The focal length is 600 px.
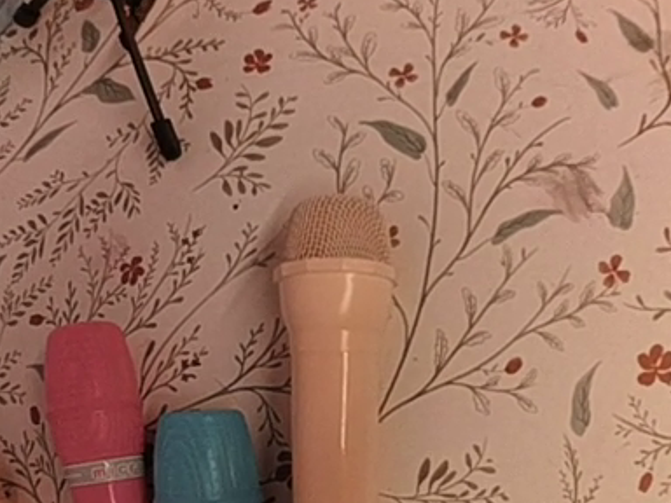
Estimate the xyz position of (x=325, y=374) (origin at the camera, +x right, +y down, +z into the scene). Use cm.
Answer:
(-0.4, 4.6, 21.8)

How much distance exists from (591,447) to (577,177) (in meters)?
0.12

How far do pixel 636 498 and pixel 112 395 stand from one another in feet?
0.74

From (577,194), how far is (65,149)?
27.6cm

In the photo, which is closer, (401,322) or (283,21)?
(401,322)

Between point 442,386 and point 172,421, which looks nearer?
point 172,421

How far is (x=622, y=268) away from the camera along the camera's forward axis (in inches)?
9.58

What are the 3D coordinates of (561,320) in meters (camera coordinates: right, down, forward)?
(0.097, 0.029, 0.242)

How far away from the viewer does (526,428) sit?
232 millimetres

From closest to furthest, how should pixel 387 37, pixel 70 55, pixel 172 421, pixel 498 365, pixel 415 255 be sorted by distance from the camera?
pixel 172 421 → pixel 498 365 → pixel 415 255 → pixel 387 37 → pixel 70 55

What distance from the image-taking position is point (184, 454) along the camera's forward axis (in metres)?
0.21

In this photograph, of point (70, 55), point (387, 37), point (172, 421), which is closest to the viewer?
point (172, 421)

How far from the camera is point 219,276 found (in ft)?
0.91

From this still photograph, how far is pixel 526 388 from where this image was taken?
0.24 metres

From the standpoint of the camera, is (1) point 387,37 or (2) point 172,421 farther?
(1) point 387,37

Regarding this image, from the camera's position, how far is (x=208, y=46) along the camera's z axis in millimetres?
321

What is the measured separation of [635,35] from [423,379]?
21.2 cm

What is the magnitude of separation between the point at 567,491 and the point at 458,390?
64 mm

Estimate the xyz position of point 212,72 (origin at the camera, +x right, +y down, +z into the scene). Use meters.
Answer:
(-0.068, -0.099, 0.315)

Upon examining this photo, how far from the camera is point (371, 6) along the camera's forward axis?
0.31 meters

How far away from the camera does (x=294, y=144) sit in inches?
11.46

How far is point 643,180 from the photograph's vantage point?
0.25 meters

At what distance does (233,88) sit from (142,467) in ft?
0.64
